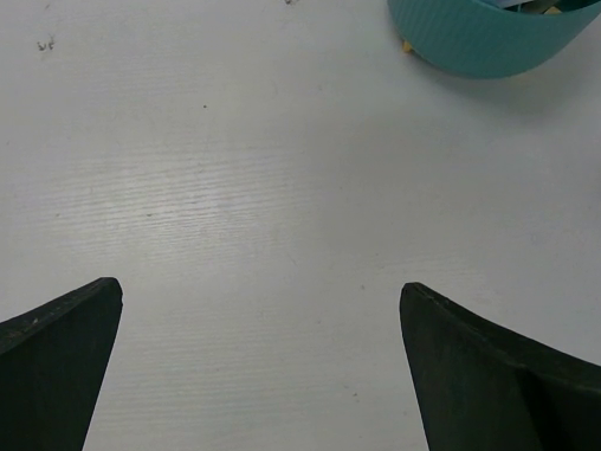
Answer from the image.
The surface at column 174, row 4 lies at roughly 0.38 m from the camera.
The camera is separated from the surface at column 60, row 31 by 0.37 m.
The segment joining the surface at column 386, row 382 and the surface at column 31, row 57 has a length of 0.37 m.
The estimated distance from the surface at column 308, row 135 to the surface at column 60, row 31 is 0.22 m.
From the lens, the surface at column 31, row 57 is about 0.36 m away.
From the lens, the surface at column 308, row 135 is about 0.35 m away.
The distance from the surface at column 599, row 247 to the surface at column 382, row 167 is 0.16 m.
